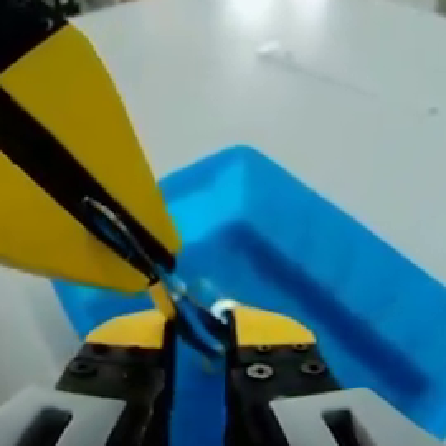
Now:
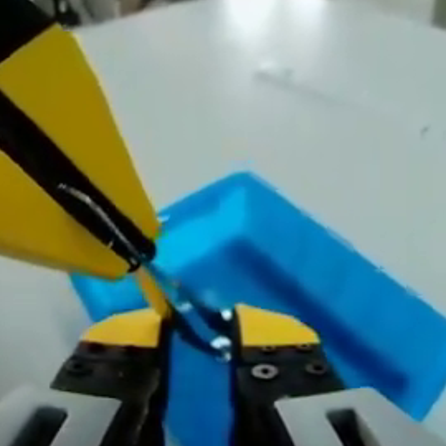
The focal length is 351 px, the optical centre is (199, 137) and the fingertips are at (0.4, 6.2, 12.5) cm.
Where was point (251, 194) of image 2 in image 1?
[251, 170]
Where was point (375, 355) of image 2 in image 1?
[390, 351]
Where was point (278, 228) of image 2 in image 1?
[281, 209]
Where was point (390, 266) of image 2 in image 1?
[403, 252]
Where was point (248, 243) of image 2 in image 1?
[248, 228]
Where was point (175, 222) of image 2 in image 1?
[167, 198]
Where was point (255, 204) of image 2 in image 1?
[255, 181]
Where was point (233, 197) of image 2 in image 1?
[231, 172]
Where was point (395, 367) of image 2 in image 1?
[412, 364]
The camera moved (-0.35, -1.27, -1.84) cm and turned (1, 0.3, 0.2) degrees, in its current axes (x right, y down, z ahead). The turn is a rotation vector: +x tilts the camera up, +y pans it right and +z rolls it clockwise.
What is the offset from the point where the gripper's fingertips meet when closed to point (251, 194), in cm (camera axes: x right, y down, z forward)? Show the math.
Match in image 1: (251, 170)
Lens distortion: small
With the camera's turn undone = (251, 170) rotated by (-1, -0.3, -0.2) degrees = (249, 176)
Parallax in y = 176 - 194 = -18 px
Pixels from centre = 176 - 137 = 39 px
Depth = (focal length * move down - pixels from centre * move ahead) / parallax = (351 * (-1.27) - 39 * (-1.84)) / (-18) = (-445.77 - (-71.76)) / (-18) = -374.01 / (-18) = 20.8 cm
Right of the camera = (x - centre x) * depth / focal length = (251 - 199) * 20.8 / 351 = 3.1 cm
Down from the camera = (y - centre y) * depth / focal length = (194 - 137) * 20.8 / 351 = 3.4 cm
Offset = (right, down, depth) - fingertips = (3.1, 3.4, 20.8) - (0.4, 6.2, 12.5) = (2.7, -2.8, 8.3) cm
Is that point where the fingertips would close? no
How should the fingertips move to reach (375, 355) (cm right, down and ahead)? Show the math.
Match in image 1: (390, 351)
Lens distortion: too large to triangulate
Estimated depth ≈ 14.8 cm
Right of the camera ≈ 9.7 cm
Down from the camera ≈ 12.1 cm
Offset = (right, down, depth) - fingertips = (9.7, 12.1, 14.8) - (0.4, 6.2, 12.5) = (9.3, 5.9, 2.3) cm
Is that point where the fingertips would close? no
